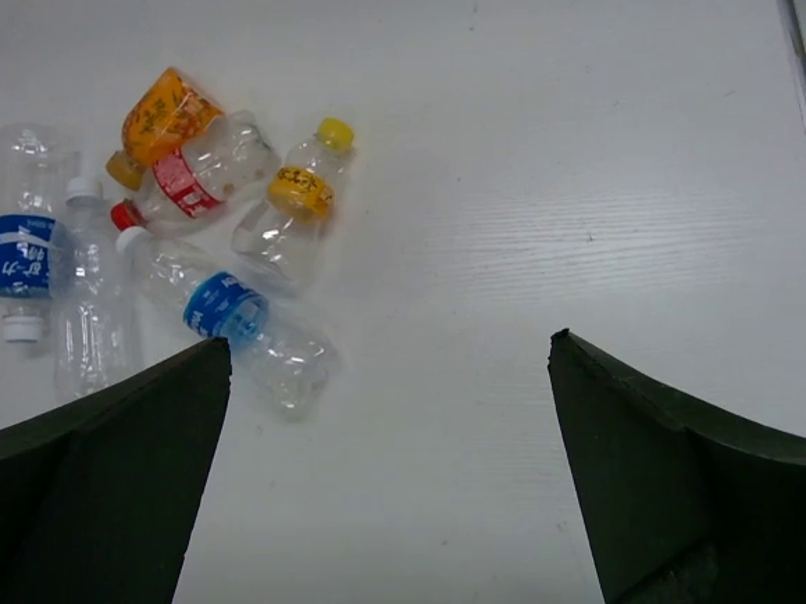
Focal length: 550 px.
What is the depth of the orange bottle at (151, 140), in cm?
53.2
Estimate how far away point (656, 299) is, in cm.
43.2
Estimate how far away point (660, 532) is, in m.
0.08
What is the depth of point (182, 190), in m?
0.48
